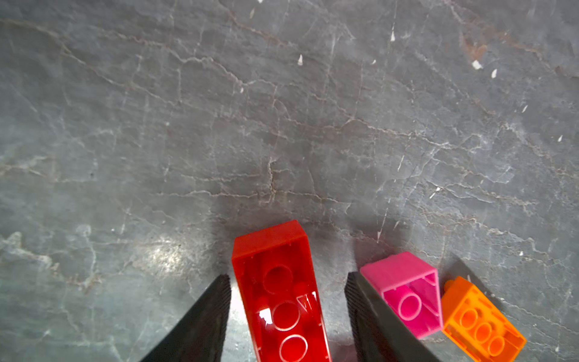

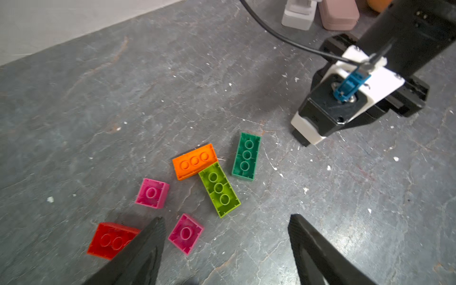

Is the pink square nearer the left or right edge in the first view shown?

right

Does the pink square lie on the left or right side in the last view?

left

